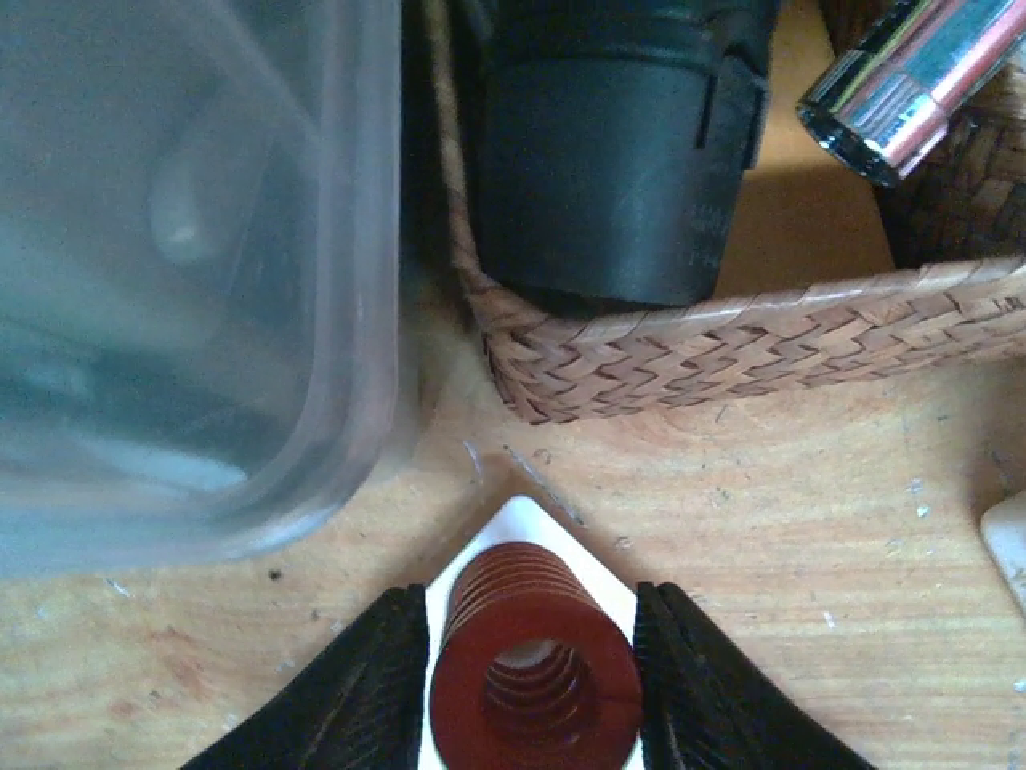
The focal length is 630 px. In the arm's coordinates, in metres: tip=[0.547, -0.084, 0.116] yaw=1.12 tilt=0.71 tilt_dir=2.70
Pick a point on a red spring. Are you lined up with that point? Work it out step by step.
Red spring: at (536, 688)
Going straight down, the gripper lands at: (528, 612)
Offset right in the picture: about 0.001 m
Offset up in the picture: about -0.012 m
Picture right, in the arm's axes = (cos(yaw), sin(yaw)) = (cos(1.12), sin(1.12)) = (0.436, 0.900)
Picture up, in the arm's axes = (-sin(yaw), cos(yaw)) = (-0.900, 0.436)
Move = offset right * picture right + offset up * picture up = 0.001 * (0.436, 0.900) + (-0.012) * (-0.900, 0.436) = (0.011, -0.004) m
New position = tip + move = (0.547, -0.084) + (0.011, -0.004) = (0.558, -0.088) m
Length of the move = sqrt(0.011^2 + (-0.004)^2) = 0.012 m
Lined up (within 0.02 m)? 0.012 < 0.02, so yes
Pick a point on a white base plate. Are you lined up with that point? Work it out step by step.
White base plate: at (521, 520)
Going straight down, the gripper lands at: (528, 612)
Offset right in the picture: about -0.003 m
Offset up in the picture: about 0.018 m
Picture right, in the arm's axes = (cos(yaw), sin(yaw)) = (cos(1.12), sin(1.12)) = (0.436, 0.900)
Picture up, in the arm's axes = (-sin(yaw), cos(yaw)) = (-0.900, 0.436)
Move = offset right * picture right + offset up * picture up = -0.003 * (0.436, 0.900) + 0.018 * (-0.900, 0.436) = (-0.018, 0.005) m
New position = tip + move = (0.547, -0.084) + (-0.018, 0.005) = (0.529, -0.079) m
Length of the move = sqrt((-0.018)^2 + 0.005^2) = 0.019 m
Lined up (within 0.02 m)? 0.019 < 0.02, so yes
